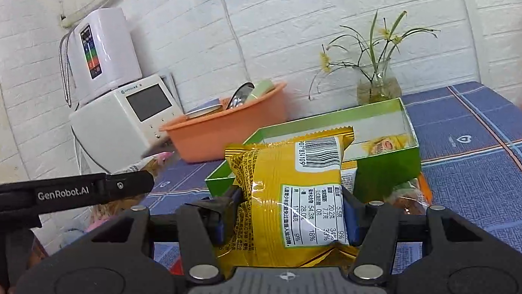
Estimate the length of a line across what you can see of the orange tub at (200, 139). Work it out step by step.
Real size ≈ 30.5 cm
Edges: (174, 146), (285, 109)
Size in pixels = √((285 - 174)² + (146 - 109)²) = 117 px
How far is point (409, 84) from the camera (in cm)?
69.7
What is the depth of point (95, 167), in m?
0.890
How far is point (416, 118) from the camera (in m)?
0.527
